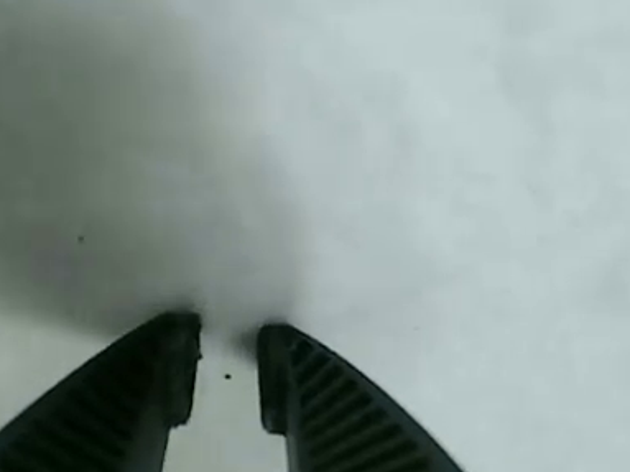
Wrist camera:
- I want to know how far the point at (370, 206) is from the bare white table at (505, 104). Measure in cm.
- Just about 2.6 cm.
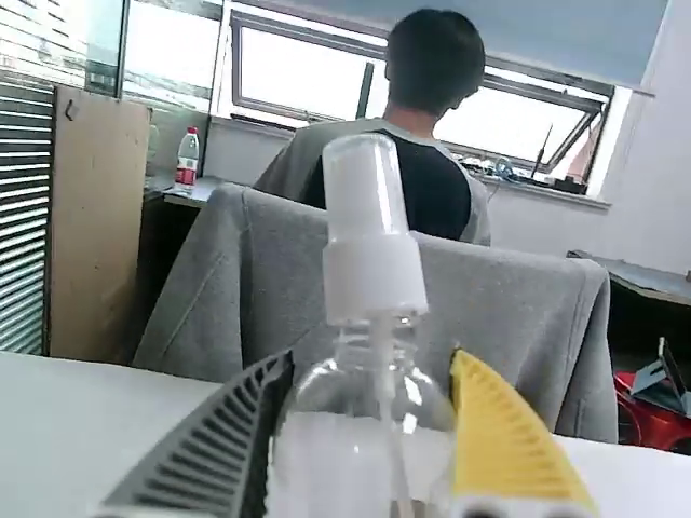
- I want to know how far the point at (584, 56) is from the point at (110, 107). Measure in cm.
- Just about 194.5 cm.
